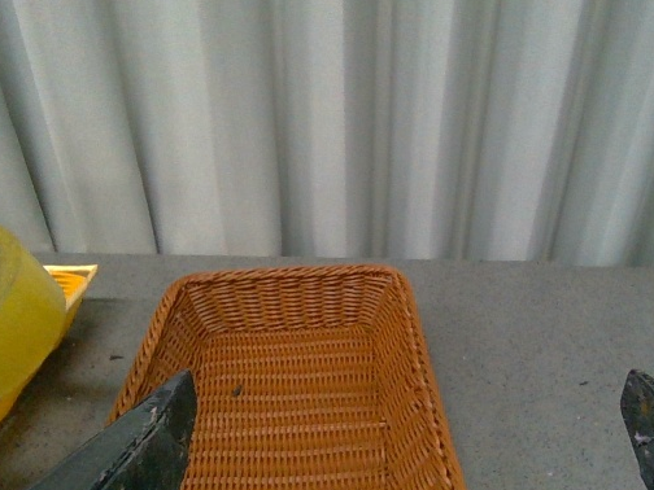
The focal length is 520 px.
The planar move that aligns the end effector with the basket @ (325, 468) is 33 millimetres to the left and 263 millimetres down.
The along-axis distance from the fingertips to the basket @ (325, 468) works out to 190 millimetres.
